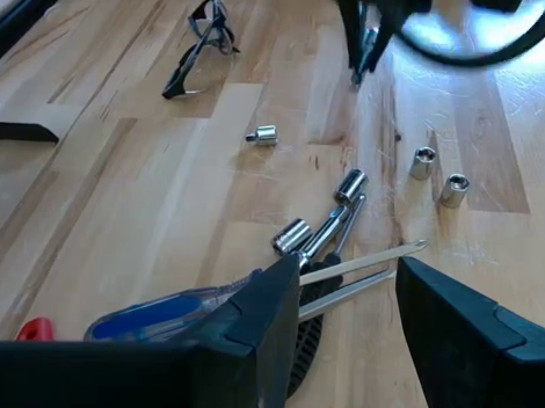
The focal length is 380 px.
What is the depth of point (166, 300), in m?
0.216
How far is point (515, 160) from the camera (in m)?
0.300
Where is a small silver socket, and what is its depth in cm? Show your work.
Position in the image: (295, 234)
Endpoints: (276, 250), (307, 224)
Apparent size = √((307 − 276)² + (250 − 224)²) = 40 px
Actual size ≈ 2.8 cm
Distance from the camera = focal length × actual size / apparent size = 380 × 2.8 / 40 = 26.6 cm
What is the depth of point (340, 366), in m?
0.217
